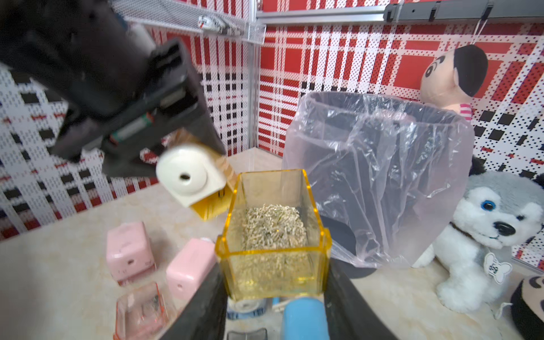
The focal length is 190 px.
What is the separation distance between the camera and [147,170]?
163mm

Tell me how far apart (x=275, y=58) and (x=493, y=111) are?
617mm

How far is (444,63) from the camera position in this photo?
369mm

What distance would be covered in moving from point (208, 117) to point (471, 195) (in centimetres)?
40.4

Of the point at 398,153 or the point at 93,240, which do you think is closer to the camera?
the point at 398,153

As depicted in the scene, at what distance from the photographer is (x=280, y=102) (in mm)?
756

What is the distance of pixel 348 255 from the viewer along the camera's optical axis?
0.301m

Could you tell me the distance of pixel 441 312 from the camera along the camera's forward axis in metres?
0.328

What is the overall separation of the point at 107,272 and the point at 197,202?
29.7 centimetres

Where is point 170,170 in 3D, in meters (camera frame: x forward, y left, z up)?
(0.158, 0.086, -0.002)

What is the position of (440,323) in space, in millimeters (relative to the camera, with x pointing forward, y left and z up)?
(313, -274, -240)

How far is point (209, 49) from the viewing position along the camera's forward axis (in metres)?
0.612

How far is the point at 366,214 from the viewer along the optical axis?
0.256m

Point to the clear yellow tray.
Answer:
(273,235)

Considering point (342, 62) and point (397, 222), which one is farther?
point (342, 62)

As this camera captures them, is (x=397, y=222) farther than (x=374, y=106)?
No

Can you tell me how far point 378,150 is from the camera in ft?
0.731

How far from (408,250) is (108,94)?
0.362m
